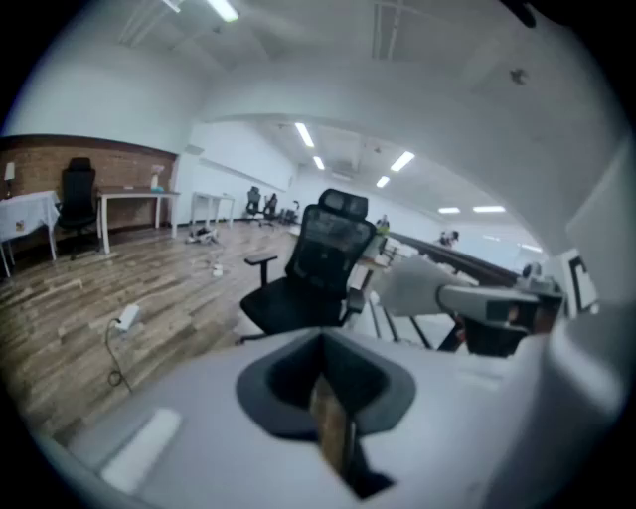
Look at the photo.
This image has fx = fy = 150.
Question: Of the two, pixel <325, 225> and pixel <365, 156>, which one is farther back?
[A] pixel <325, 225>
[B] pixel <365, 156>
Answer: [B]

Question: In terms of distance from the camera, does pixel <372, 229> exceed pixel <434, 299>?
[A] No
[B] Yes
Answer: [B]

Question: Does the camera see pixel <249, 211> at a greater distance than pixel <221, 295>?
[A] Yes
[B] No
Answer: [A]

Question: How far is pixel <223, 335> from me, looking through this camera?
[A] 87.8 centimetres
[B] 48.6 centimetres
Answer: [A]

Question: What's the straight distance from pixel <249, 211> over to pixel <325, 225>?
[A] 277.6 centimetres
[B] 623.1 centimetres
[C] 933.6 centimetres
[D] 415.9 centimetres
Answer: [D]

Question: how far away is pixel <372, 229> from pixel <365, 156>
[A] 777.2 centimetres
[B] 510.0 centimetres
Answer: [B]

